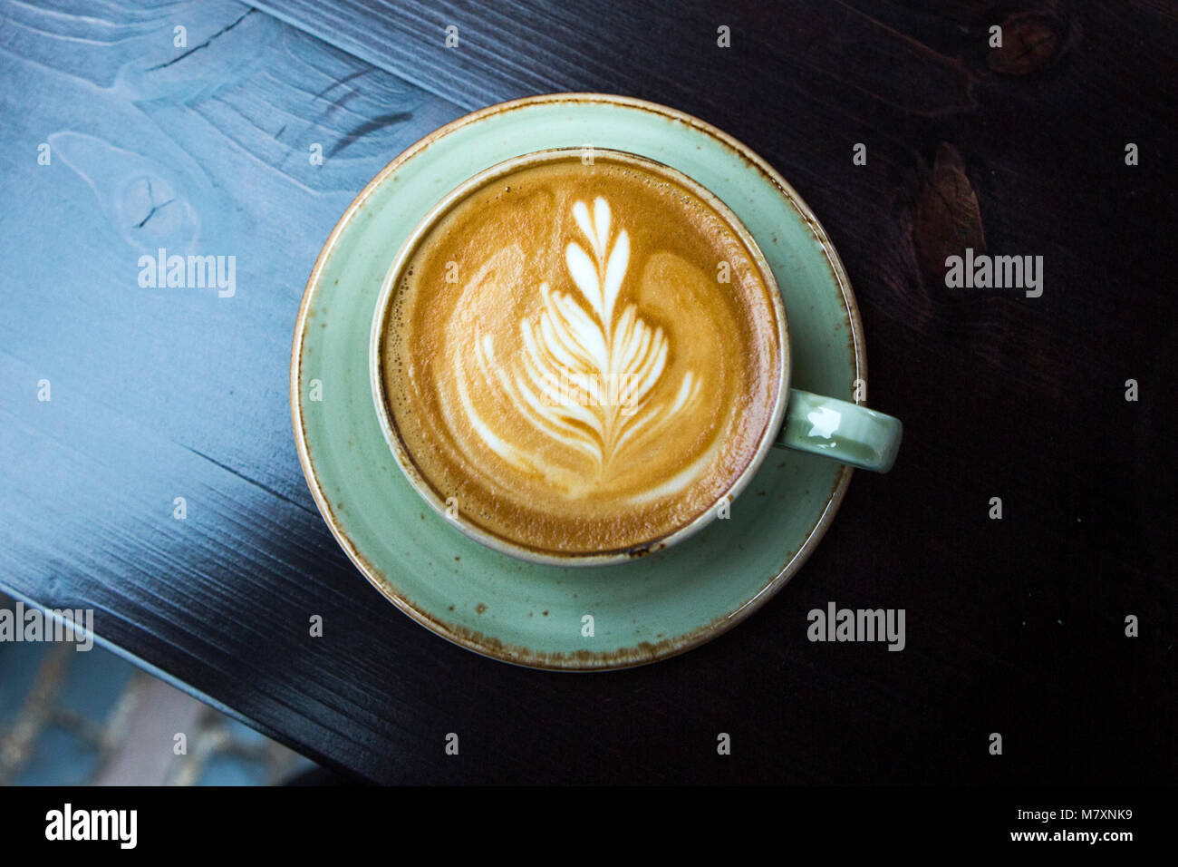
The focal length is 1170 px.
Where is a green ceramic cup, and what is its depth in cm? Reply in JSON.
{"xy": [784, 426], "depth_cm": 29.1}
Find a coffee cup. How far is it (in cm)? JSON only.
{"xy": [592, 361], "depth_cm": 30.2}
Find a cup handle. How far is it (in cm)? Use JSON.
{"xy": [840, 431], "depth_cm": 28.6}
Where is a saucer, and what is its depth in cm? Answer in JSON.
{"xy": [498, 579], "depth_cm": 32.2}
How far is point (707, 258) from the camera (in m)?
0.31
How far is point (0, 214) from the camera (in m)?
0.36
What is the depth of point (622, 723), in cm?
34.7
